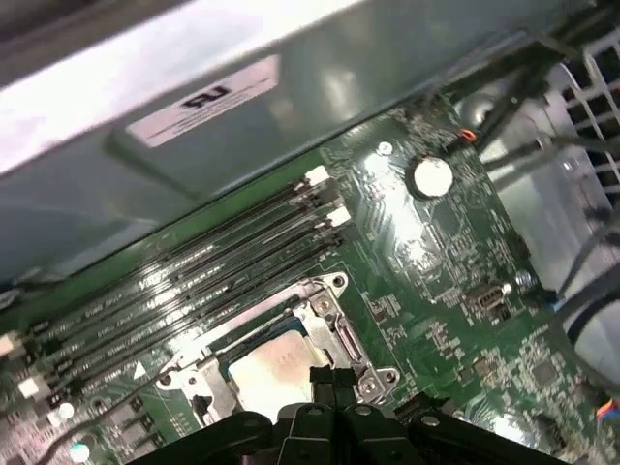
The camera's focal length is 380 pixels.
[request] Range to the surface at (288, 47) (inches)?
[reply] ~3 inches
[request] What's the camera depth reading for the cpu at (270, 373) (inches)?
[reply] ~7 inches
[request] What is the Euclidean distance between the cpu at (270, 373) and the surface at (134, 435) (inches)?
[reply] ~3 inches
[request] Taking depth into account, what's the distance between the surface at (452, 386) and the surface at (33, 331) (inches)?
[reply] ~8 inches
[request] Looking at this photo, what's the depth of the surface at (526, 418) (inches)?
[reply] ~8 inches
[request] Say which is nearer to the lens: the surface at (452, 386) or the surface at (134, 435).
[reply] the surface at (134, 435)
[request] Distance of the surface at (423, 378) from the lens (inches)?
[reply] ~8 inches
